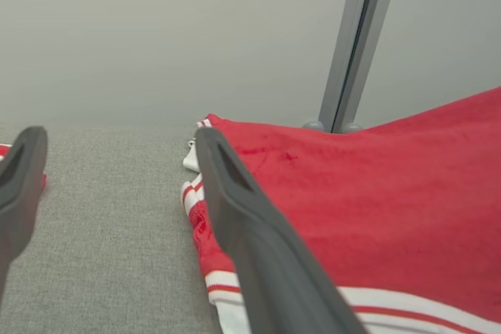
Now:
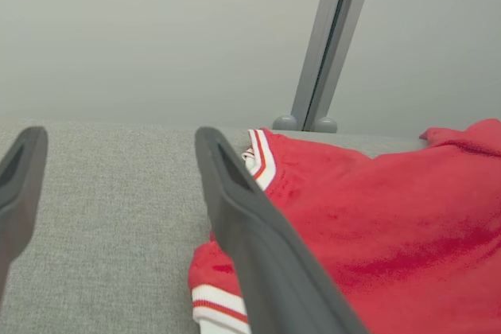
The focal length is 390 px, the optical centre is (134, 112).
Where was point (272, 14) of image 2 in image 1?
[297, 25]
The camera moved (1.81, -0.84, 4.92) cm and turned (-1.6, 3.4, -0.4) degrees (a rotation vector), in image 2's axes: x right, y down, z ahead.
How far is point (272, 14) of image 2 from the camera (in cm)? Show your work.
Match in image 1: (297, 25)
Lens distortion: small
Corrected for the turn = (297, 25) rotated by (1.6, -3.4, 0.4) degrees = (272, 17)
Disparity in y = 17 - 14 = 3 px, too small to triangulate
Estimated depth ~ 61.1 cm
